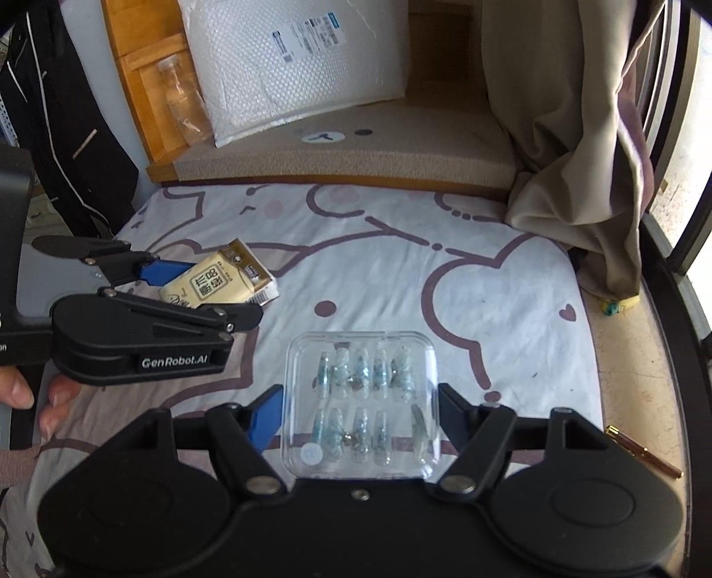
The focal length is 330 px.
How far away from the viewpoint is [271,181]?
48.3cm

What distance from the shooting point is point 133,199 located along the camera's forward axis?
0.53 meters

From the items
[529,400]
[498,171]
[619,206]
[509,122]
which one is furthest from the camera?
[509,122]

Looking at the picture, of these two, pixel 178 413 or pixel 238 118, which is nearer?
pixel 178 413

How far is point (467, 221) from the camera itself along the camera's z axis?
411 millimetres

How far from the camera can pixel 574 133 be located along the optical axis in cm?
33.8

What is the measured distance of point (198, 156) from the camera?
1.545 feet

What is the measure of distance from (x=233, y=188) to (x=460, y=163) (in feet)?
1.16

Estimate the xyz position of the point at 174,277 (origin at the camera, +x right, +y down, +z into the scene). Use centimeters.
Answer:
(-13.4, -2.2, 20.7)

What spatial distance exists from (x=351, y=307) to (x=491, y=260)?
0.571 ft

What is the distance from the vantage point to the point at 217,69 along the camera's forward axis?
40.7cm

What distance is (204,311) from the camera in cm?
15.7

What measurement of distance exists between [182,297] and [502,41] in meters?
0.60

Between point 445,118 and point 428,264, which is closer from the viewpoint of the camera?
point 428,264

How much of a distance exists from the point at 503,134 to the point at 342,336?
0.48m

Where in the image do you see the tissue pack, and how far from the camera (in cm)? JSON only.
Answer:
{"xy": [218, 280], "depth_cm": 19.6}

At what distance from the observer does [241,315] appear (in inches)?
7.33

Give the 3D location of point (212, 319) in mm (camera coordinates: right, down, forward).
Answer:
(-76, 6, 154)
